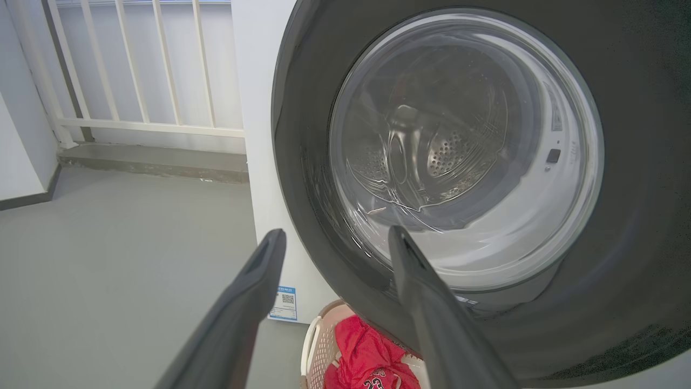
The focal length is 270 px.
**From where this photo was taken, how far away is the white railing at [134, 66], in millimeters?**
1193 millimeters.

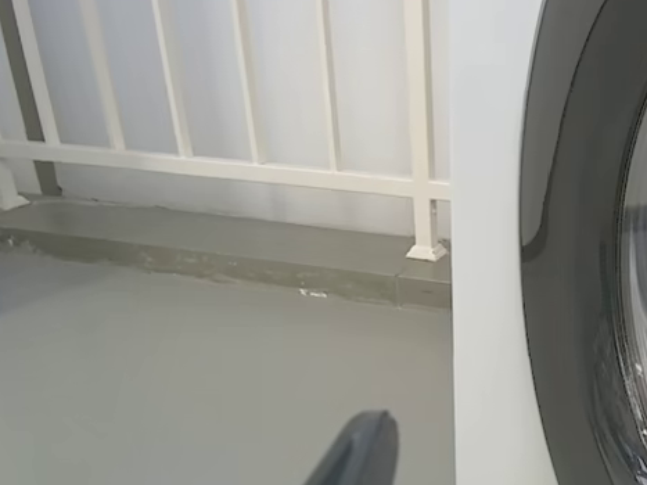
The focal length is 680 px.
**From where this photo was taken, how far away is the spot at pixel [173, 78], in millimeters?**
1601 millimeters.

